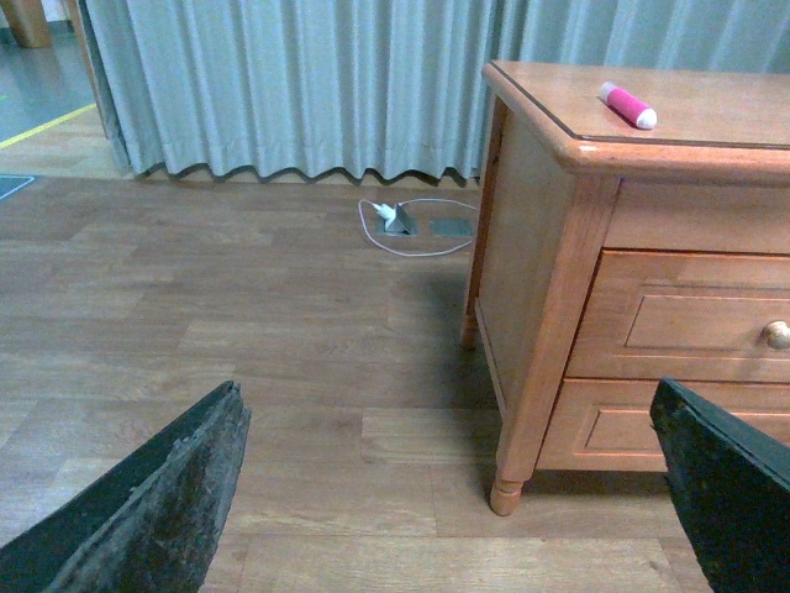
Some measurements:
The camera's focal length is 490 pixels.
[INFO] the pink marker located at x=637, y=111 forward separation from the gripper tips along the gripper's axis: 35 cm
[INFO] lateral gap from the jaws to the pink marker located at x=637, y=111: right: 19 cm
